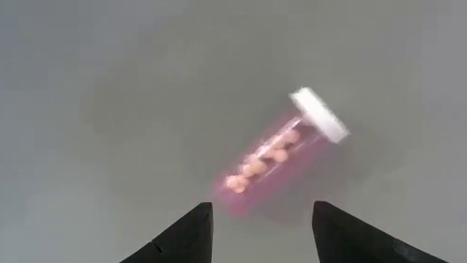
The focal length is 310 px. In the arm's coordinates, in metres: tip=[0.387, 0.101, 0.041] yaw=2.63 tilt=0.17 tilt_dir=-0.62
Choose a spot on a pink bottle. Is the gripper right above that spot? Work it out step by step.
Pink bottle: pixel (308, 129)
Going straight down, the gripper lands at: (278, 168)
Offset right in the image: about 0.014 m
Offset up in the image: about 0.020 m
Image right, in the arm's axes = (cos(yaw), sin(yaw)) = (cos(2.63), sin(2.63)) = (-0.872, 0.490)
Image up, in the arm's axes = (-sin(yaw), cos(yaw)) = (-0.490, -0.872)
Move = offset right * image right + offset up * image up = 0.014 * (-0.872, 0.490) + 0.020 * (-0.490, -0.872) = (-0.022, -0.011) m
Target = tip + move = (0.387, 0.101) + (-0.022, -0.011) = (0.365, 0.090) m
Length of the move = sqrt((-0.022)^2 + (-0.011)^2) = 0.025 m
Lined up (within 0.02 m)? 0.025 >= 0.02, so no
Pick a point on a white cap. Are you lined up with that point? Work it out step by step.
White cap: pixel (314, 109)
Going straight down, the gripper lands at: (278, 168)
Offset right in the image: about 0.016 m
Offset up in the image: about 0.031 m
Image right, in the arm's axes = (cos(yaw), sin(yaw)) = (cos(2.63), sin(2.63)) = (-0.872, 0.490)
Image up, in the arm's axes = (-sin(yaw), cos(yaw)) = (-0.490, -0.872)
Move = offset right * image right + offset up * image up = 0.016 * (-0.872, 0.490) + 0.031 * (-0.490, -0.872) = (-0.029, -0.019) m
Target = tip + move = (0.387, 0.101) + (-0.029, -0.019) = (0.358, 0.082) m
Length of the move = sqrt((-0.029)^2 + (-0.019)^2) = 0.035 m
Lined up (within 0.02 m)? 0.035 >= 0.02, so no
